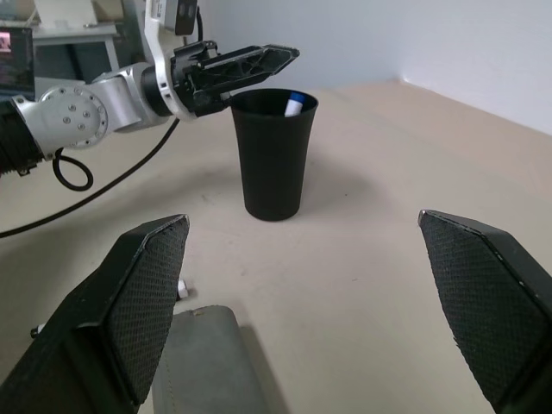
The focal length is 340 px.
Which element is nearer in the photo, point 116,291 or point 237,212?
point 116,291

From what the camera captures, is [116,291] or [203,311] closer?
[116,291]

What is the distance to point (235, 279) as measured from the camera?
0.28m

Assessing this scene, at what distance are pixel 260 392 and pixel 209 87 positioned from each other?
23.3cm

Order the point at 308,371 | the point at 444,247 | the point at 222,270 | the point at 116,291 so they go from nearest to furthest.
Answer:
1. the point at 116,291
2. the point at 444,247
3. the point at 308,371
4. the point at 222,270

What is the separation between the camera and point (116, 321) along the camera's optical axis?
6.0 centimetres

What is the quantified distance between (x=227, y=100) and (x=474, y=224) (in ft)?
0.86

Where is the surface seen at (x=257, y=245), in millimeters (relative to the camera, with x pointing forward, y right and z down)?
(315, -13, 35)

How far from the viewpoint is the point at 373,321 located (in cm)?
23.9

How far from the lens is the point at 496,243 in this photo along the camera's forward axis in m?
0.07

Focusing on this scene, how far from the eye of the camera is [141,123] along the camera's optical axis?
1.081ft

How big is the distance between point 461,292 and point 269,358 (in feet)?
0.54

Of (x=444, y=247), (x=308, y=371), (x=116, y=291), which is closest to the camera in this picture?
(x=116, y=291)

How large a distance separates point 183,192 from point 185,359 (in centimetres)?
22.0

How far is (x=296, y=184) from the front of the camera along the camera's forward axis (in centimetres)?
34.1

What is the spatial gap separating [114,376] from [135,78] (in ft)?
0.99

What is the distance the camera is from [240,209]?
36.3cm

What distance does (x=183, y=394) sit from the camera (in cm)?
18.8

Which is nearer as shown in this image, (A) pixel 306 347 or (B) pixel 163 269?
(B) pixel 163 269

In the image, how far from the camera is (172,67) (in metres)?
0.30

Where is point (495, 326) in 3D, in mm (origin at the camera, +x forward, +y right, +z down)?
(68, 45, 24)

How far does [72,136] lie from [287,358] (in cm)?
26.2

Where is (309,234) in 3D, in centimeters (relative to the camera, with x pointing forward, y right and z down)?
(32.6, 3.6, 2.5)
